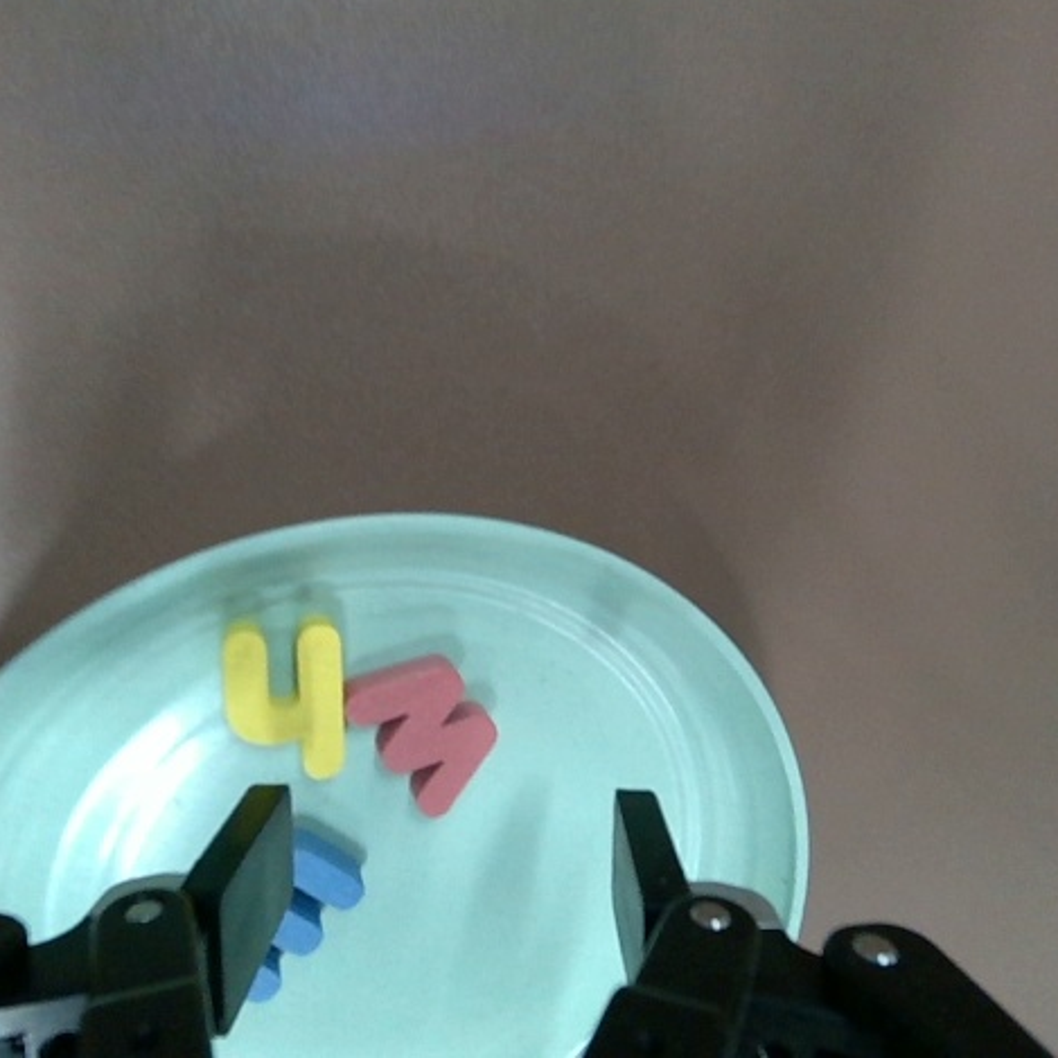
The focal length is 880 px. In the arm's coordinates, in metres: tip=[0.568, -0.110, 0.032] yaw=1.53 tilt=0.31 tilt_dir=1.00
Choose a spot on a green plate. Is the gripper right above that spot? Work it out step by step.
Green plate: pixel (86, 774)
Where the gripper would land: (425, 783)
Error right in the image ≈ -0.068 m
Error up in the image ≈ 0.011 m
Image right, in the arm's axes = (cos(yaw), sin(yaw)) = (cos(1.53), sin(1.53)) = (0.041, 0.999)
Image up, in the arm's axes = (-sin(yaw), cos(yaw)) = (-0.999, 0.041)
Move = error right × image right + error up × image up = -0.068 × (0.041, 0.999) + 0.011 × (-0.999, 0.041) = (-0.014, -0.067) m
Target = tip + move = (0.568, -0.110) + (-0.014, -0.067) = (0.554, -0.177) m
Length of the move = √((-0.014)² + (-0.067)²) = 0.068 m
Lined up (within 0.02 m)? 0.068 ≥ 0.02, so no
